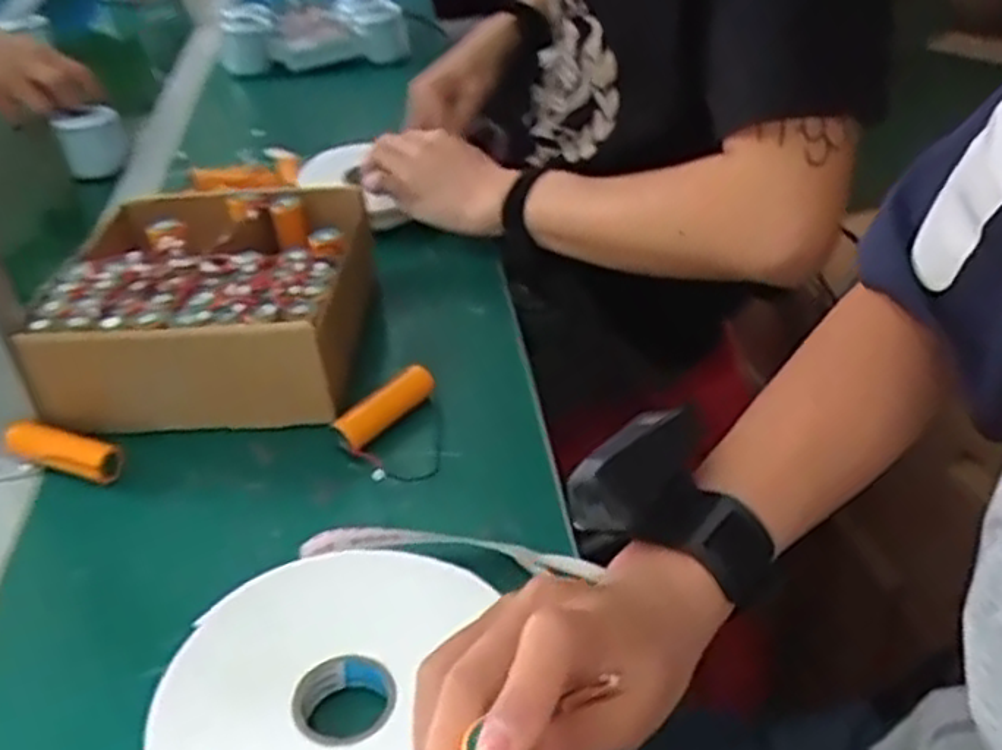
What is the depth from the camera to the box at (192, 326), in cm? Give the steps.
Opposite edges: (11, 335), (364, 322)
Real size across the line of sight ≈ 23.8 cm
Size in the image = √((364 − 11)² + (335 − 322)²) = 353 px
Focal length ≈ 940 px
Distance from the camera = focal length × real size ÷ size in the image = 940 × 23.8 ÷ 353 = 63.4 cm
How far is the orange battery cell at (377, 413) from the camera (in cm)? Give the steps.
Opposite edges: (343, 439), (430, 372)
Real size across the line of sight ≈ 6.6 cm
Size in the image = √((430 − 343)² + (439 − 372)²) = 110 px
Distance from the camera = focal length × real size ÷ size in the image = 940 × 6.6 ÷ 110 = 56.4 cm
